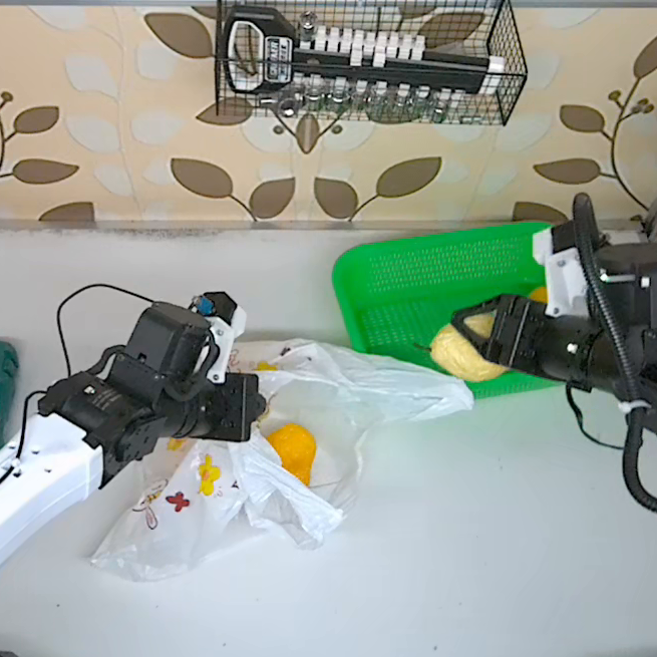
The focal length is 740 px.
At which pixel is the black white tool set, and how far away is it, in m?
(267, 49), 0.855 m
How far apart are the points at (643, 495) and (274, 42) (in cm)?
59.8
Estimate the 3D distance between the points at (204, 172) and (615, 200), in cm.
68.6
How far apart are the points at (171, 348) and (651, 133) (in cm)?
88.6
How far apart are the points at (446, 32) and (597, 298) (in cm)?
51.9
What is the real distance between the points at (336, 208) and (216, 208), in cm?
20.4
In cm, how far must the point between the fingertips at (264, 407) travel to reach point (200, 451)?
8.4
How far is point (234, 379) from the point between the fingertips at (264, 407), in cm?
10.8
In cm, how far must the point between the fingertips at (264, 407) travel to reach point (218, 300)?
14.3
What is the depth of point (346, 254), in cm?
107.6
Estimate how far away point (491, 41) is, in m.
0.991
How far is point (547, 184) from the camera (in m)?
1.205
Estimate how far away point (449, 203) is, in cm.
123.8
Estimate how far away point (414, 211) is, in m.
1.253
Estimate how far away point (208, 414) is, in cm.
69.7
